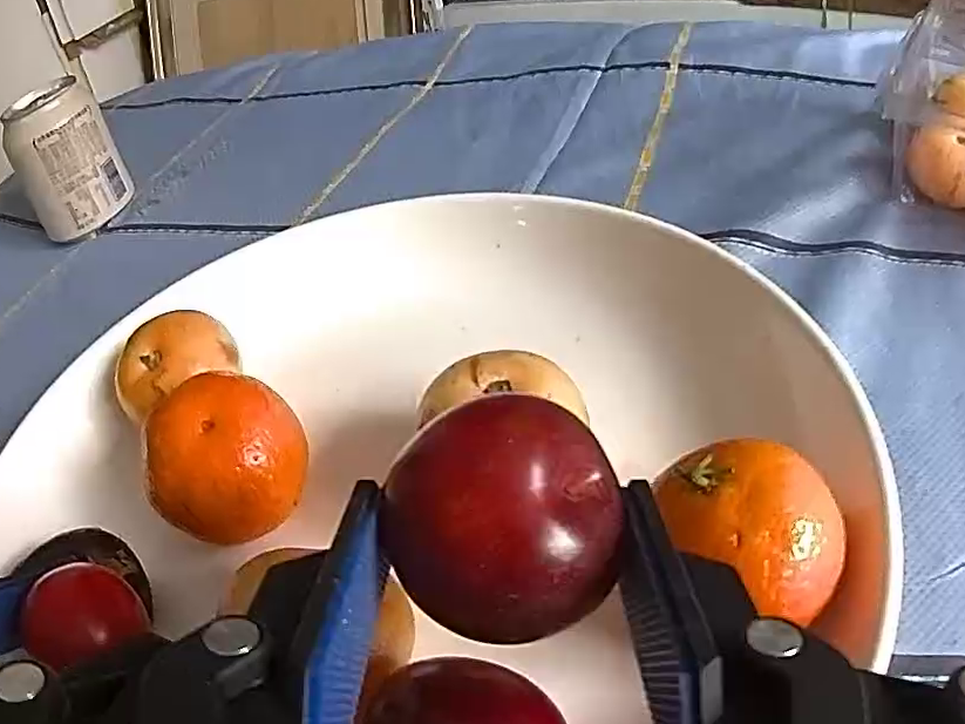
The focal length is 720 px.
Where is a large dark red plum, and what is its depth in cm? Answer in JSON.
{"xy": [505, 520], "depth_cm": 10.2}
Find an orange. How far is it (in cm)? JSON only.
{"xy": [752, 532], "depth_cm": 12.8}
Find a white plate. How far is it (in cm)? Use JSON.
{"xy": [488, 256], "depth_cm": 25.4}
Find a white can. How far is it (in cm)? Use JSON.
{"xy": [66, 156], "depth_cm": 35.3}
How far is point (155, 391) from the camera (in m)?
0.203
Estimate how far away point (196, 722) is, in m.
0.062
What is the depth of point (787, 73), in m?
0.371
